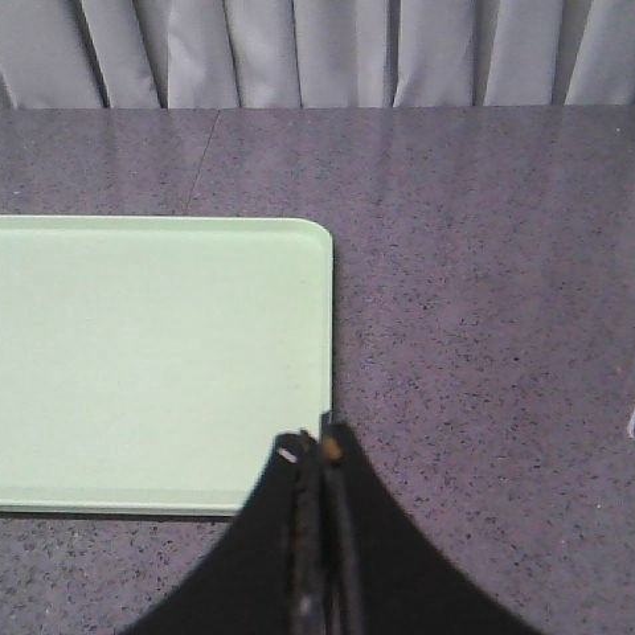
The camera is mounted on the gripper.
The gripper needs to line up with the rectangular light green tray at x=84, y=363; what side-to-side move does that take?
139 millimetres to the left
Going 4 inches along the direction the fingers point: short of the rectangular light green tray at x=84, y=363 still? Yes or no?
yes
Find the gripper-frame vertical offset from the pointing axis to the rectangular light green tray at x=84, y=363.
103 millimetres down
